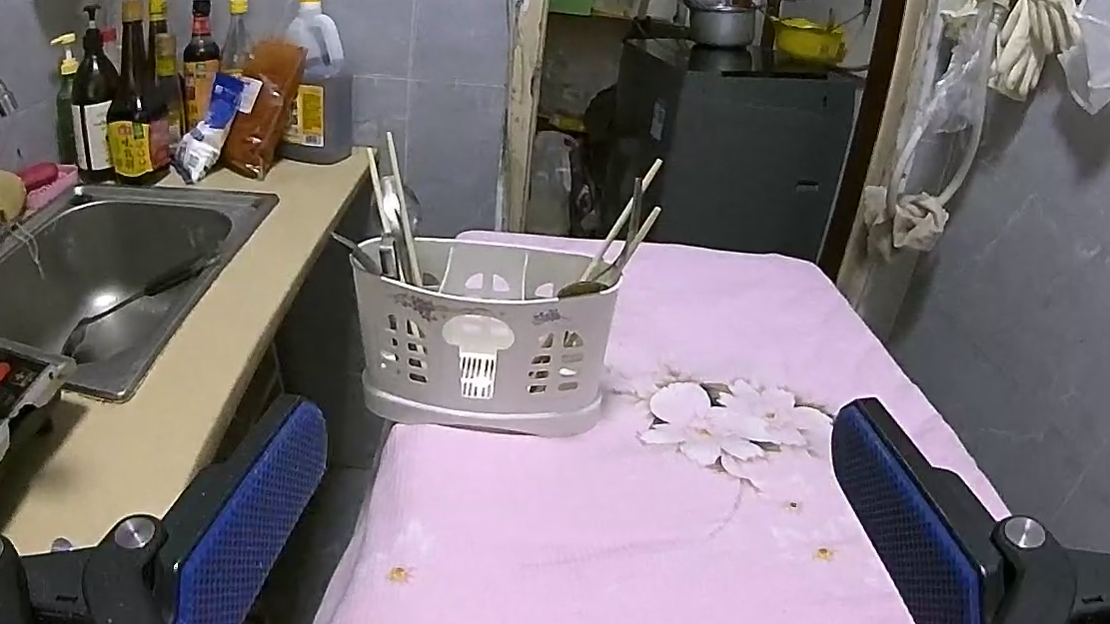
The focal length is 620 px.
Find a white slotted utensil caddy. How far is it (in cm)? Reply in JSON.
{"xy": [485, 344], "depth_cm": 40.4}
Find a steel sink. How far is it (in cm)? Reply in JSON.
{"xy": [90, 270], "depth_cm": 66.0}
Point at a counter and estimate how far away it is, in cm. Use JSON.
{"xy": [190, 389], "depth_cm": 40.6}
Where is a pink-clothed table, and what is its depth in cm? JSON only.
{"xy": [649, 589], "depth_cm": 32.3}
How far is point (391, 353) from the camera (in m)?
0.42
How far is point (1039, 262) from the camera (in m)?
0.81
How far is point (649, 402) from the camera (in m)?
0.49
